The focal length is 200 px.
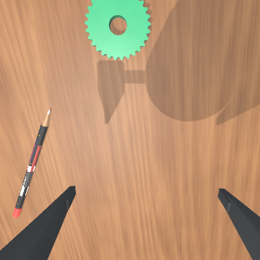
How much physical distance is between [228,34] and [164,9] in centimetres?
6.5

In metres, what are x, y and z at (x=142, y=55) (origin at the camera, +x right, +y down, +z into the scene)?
(0.012, -0.072, 0.193)

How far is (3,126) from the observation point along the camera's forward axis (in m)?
0.219

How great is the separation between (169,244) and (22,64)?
28.3 centimetres

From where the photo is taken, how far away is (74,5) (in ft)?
0.592

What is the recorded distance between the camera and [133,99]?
20.8cm

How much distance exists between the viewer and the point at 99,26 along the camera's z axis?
0.575 ft

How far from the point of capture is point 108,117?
21.5 centimetres

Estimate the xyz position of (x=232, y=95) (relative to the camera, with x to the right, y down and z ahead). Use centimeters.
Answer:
(10.6, -3.6, 20.5)

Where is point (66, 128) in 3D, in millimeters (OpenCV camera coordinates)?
(-69, -2, 219)

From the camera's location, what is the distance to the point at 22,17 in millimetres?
185

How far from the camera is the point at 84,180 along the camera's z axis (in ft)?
0.792

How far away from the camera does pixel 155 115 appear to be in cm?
21.3

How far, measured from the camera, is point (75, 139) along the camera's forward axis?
22.3cm
